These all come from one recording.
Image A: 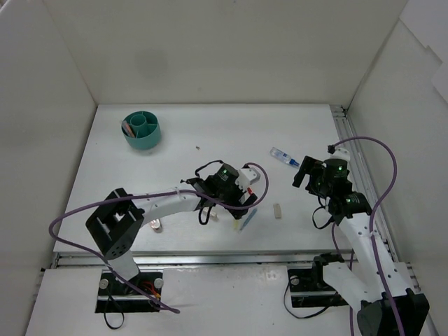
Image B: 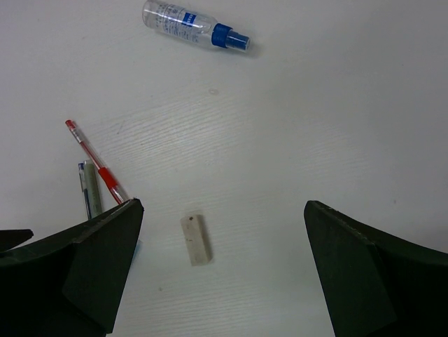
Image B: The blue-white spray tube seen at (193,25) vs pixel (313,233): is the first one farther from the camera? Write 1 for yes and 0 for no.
1
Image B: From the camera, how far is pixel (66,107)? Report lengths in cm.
36.7
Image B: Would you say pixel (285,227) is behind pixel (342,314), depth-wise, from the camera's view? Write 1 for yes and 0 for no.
1
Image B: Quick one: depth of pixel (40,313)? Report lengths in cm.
7.1
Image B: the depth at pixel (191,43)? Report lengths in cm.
32.5
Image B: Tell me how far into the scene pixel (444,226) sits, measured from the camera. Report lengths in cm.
25.3
